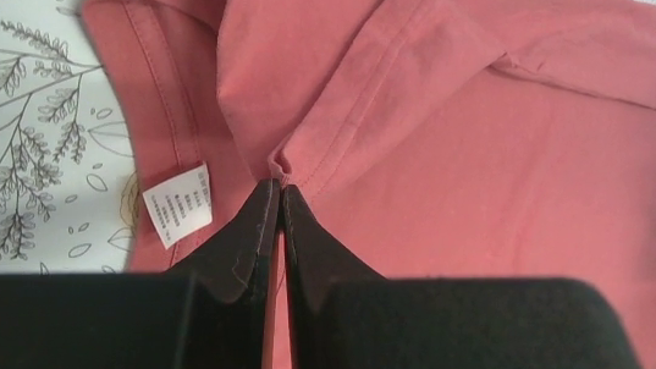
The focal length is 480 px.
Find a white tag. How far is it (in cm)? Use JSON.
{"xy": [176, 203], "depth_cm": 20.2}
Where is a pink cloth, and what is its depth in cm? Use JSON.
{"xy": [469, 106], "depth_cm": 31.8}
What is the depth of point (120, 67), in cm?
19.7
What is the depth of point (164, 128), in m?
0.206
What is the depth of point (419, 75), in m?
0.250
